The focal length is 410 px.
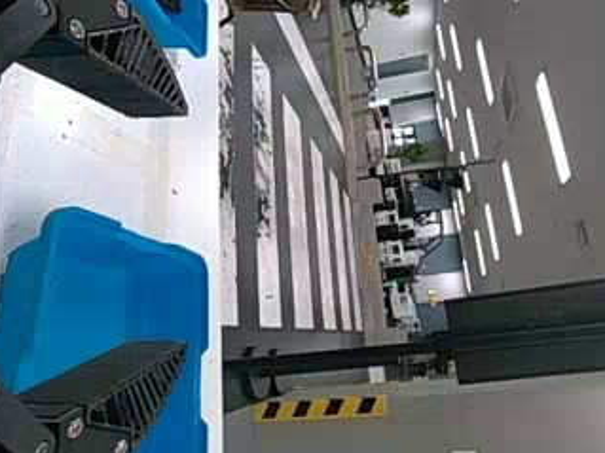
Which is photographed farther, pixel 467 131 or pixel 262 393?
pixel 467 131

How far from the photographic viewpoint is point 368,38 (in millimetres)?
7800

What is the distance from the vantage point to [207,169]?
74.5 cm

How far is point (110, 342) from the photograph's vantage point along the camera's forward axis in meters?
0.49

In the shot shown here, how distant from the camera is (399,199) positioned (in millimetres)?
7745

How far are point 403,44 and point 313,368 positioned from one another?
7478 mm

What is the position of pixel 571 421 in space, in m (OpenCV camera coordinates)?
(1.350, 0.982, 1.945)

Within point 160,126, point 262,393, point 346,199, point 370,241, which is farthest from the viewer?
point 370,241

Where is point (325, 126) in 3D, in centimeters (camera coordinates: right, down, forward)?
(33.8, -144.7, 591.6)

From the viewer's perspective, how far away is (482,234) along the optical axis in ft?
23.45

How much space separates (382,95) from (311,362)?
23.615ft

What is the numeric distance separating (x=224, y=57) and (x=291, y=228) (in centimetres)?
152.5

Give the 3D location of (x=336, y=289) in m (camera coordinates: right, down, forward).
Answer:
(0.439, 0.787, 5.169)

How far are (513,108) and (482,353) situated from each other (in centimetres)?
495.9

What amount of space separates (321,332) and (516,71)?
4218 millimetres

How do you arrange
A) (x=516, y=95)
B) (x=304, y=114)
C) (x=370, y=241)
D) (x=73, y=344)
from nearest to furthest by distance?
(x=73, y=344) < (x=304, y=114) < (x=516, y=95) < (x=370, y=241)

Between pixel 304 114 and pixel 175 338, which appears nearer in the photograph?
pixel 175 338

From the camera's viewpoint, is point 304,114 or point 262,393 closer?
point 262,393

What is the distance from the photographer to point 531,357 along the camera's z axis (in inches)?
60.05

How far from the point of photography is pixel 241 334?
2.50 m

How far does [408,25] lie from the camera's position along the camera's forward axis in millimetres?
7546

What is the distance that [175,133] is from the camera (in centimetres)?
66.7

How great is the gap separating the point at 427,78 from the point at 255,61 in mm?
5336
